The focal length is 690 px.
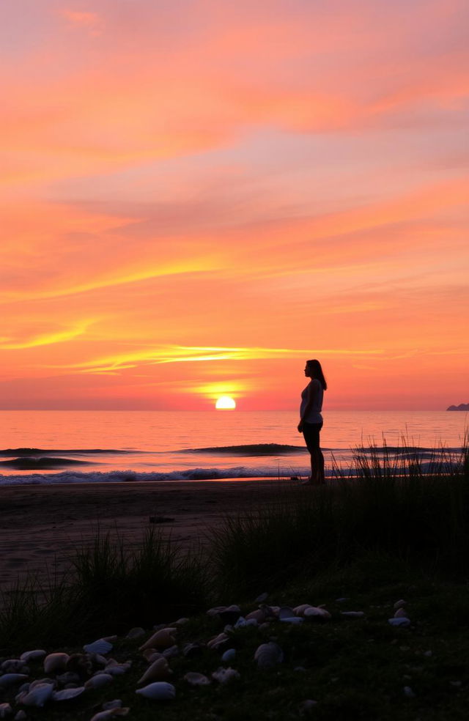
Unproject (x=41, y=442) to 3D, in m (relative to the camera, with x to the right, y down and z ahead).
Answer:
(-10.46, 4.47, 37.19)

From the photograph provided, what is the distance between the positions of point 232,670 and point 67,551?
14.5ft

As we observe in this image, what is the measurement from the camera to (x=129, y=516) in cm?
1006

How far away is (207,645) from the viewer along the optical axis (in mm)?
3590

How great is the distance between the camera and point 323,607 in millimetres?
4059

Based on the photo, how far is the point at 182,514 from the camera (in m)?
10.1

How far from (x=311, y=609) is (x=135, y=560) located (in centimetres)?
151

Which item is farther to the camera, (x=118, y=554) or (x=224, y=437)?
(x=224, y=437)

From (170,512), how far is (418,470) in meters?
5.35

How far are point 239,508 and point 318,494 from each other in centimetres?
382

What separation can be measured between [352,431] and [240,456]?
17.1 metres

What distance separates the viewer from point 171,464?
86.5 feet

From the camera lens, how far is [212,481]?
1759 centimetres

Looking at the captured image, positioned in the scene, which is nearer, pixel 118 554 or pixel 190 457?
pixel 118 554

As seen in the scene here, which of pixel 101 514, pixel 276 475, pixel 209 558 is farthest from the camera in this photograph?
pixel 276 475

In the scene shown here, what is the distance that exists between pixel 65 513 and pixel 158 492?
123 inches

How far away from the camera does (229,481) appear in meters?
16.6

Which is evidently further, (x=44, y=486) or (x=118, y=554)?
(x=44, y=486)

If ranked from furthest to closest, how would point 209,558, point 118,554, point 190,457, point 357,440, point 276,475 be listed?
point 357,440, point 190,457, point 276,475, point 118,554, point 209,558

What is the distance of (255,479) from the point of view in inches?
717

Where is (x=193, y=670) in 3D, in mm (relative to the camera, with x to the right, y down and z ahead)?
(-200, 1501, 3320)

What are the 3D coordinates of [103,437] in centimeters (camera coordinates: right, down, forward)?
(-793, 464, 4162)

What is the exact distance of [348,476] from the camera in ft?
21.6
